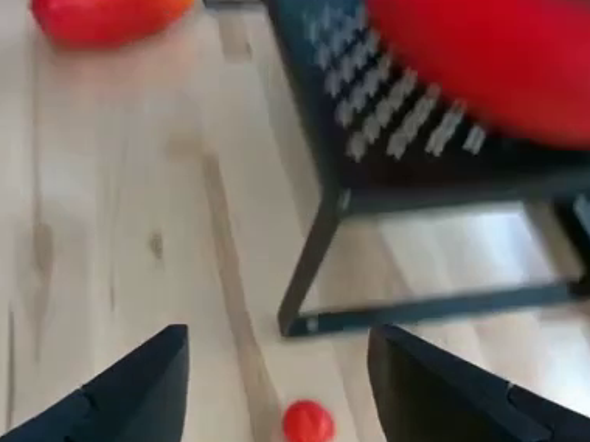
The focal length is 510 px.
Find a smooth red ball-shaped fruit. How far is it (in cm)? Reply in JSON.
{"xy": [308, 421], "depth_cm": 24.6}
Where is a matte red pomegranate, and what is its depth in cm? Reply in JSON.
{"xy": [576, 69], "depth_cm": 14.0}
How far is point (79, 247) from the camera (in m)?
0.299
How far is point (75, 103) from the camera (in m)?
0.354
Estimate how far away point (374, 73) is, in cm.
19.9
